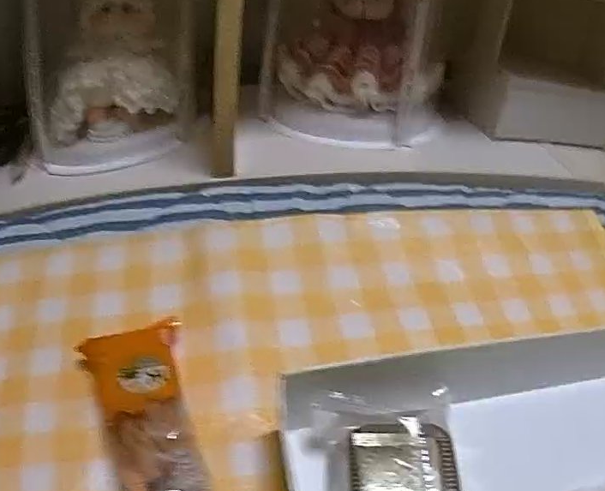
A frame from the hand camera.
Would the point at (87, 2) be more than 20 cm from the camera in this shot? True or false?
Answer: true
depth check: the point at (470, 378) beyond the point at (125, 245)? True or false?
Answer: false
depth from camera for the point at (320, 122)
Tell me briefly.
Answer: Roughly 49.3 cm from the viewpoint.
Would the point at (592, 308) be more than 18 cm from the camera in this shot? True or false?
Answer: true
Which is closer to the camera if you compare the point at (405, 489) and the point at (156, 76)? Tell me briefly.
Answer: The closer one is the point at (405, 489).
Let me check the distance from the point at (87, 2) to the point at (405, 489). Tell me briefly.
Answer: Straight line: 42.4 cm.
